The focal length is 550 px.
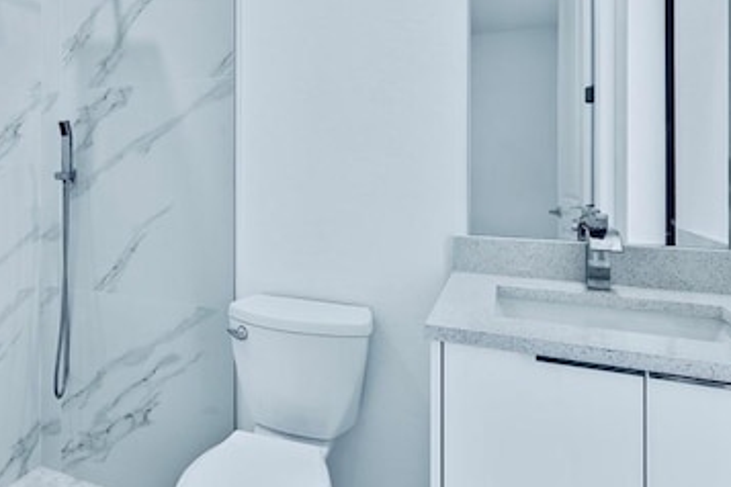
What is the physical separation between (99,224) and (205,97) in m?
0.59

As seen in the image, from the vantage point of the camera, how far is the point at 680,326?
1.37 metres

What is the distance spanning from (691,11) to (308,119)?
977 mm

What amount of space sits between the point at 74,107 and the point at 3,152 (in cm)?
29

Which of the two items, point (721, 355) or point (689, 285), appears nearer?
point (721, 355)

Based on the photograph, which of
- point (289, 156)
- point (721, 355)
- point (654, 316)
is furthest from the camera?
point (289, 156)

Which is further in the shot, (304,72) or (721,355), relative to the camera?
(304,72)

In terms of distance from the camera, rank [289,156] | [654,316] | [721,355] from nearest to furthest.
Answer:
[721,355] < [654,316] < [289,156]

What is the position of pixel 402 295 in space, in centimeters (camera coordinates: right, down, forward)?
(8, 14, 164)

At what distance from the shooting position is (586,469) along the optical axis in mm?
1049

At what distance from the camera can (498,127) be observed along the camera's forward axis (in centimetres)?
155

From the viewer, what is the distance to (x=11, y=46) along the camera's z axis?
5.43ft

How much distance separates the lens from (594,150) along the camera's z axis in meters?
1.55

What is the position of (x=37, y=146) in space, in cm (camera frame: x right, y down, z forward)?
(-119, -35, 180)

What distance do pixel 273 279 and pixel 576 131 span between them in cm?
94

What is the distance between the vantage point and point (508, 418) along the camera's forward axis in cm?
107

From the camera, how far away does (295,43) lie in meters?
1.62

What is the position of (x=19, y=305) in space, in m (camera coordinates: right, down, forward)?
(-1.25, 0.23, 1.84)

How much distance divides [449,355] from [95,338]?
132 centimetres

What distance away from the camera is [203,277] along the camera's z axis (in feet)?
5.64

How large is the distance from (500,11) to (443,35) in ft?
0.50

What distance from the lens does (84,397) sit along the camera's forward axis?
1871mm
